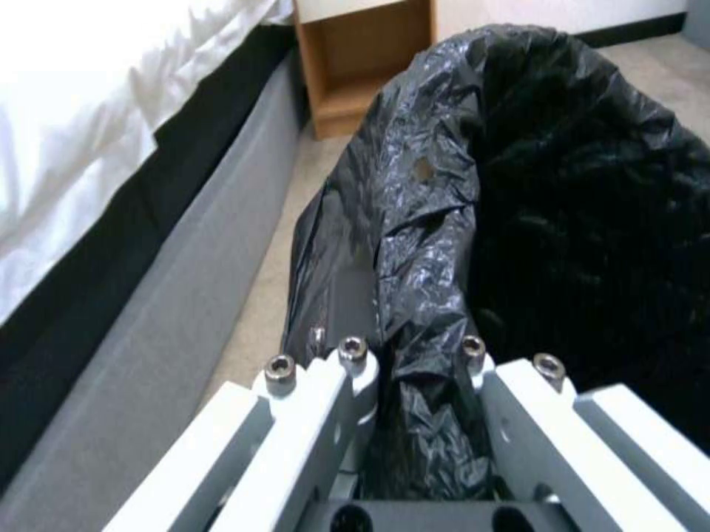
What is the depth value of the bag located at 554,185 (millimeters)? Number only. 183
distance from camera to the spot at pixel 207,185 (millimeters)? Number only. 673
Depth reading at the spot at pixel 453,290 (millimeters)? Number only. 101
Depth estimate for the spot at pixel 415,167, please. Use millimeters. Number only. 122
